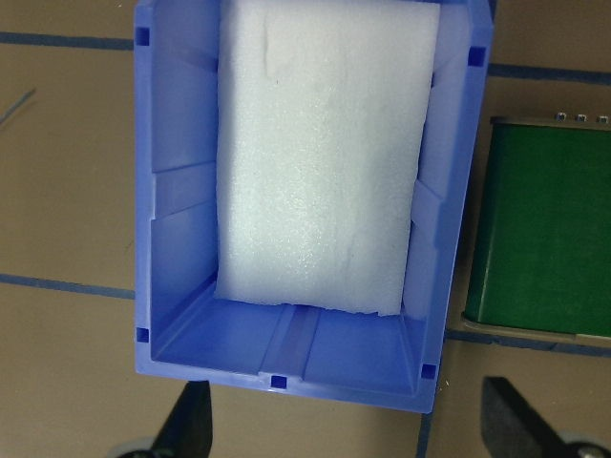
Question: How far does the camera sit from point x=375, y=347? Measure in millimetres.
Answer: 344

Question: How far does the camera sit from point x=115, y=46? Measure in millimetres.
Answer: 399

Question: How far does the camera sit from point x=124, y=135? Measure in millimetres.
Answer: 415

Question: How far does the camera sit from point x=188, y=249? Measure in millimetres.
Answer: 345

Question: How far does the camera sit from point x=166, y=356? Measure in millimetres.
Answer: 309

